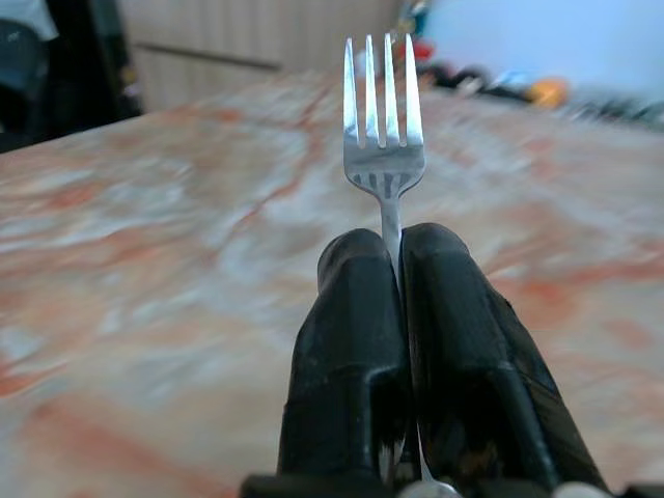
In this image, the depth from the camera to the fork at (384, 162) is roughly 5 inches.
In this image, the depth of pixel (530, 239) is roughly 14 inches.
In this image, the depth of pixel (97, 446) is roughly 7 inches.
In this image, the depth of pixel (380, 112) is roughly 5 inches.
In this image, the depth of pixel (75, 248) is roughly 13 inches.
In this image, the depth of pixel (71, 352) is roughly 9 inches.
